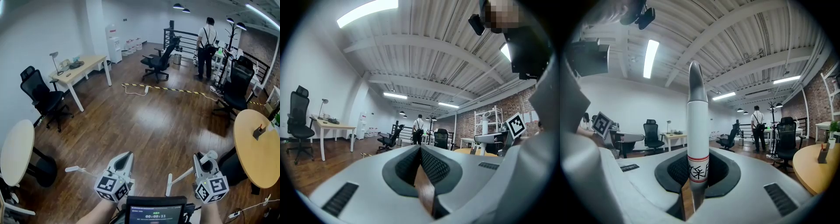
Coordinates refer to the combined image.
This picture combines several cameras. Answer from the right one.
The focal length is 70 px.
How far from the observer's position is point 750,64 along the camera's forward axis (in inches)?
106.29

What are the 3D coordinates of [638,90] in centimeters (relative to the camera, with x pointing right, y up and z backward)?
(-392.3, 132.4, -342.8)

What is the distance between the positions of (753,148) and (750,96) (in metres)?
5.439

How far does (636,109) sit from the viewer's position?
329.9 centimetres

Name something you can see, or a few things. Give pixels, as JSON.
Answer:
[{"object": "white handle", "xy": [697, 117]}]

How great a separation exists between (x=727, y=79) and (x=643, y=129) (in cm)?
624.7

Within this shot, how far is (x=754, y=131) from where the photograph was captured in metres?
3.196

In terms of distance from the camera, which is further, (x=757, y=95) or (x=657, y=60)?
(x=757, y=95)

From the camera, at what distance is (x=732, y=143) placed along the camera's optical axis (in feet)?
10.574

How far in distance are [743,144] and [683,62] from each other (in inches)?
275.73

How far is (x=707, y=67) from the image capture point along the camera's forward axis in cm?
361.1

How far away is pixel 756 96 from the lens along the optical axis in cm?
588.9

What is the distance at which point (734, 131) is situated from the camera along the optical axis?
3.110m

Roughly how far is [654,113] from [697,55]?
14.214 ft

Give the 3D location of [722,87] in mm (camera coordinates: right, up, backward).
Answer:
(2300, 2141, -5892)

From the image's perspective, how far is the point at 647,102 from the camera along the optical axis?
379.1 cm

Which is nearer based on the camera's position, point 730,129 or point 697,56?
point 697,56

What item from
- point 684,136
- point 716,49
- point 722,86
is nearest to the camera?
point 716,49
